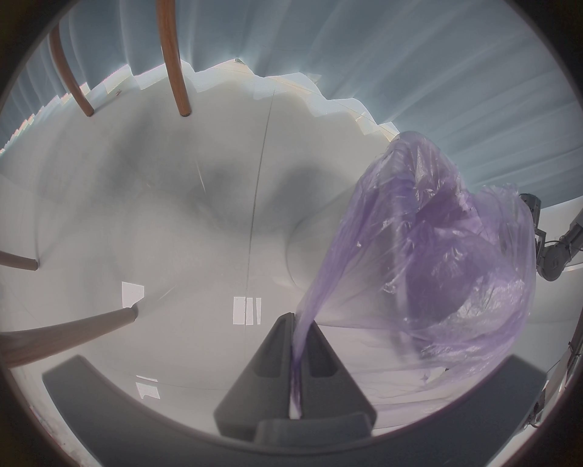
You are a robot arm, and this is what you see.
i need the depth for the point at (230, 241)
Roughly is fine. Answer: 262mm from the camera.
Range to the point at (247, 104)? Roughly is fine. Answer: Depth: 306mm.
I need to know which is nearer the camera, the point at (179, 211) or the point at (313, 157). Answer: The point at (179, 211) is nearer.
Which is the far one, the point at (184, 283) or the point at (389, 133)? Answer: I'd go with the point at (389, 133).
So how far away from us is the point at (306, 255) in this picture? Roughly is fine. Answer: Roughly 299mm.
